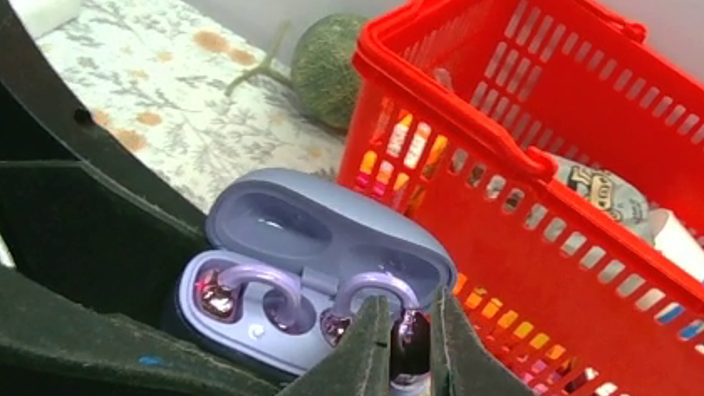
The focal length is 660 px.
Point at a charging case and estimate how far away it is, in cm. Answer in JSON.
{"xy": [295, 222], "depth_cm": 15.3}
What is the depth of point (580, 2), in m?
0.642
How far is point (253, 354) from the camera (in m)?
0.140
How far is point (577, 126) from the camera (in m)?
0.703
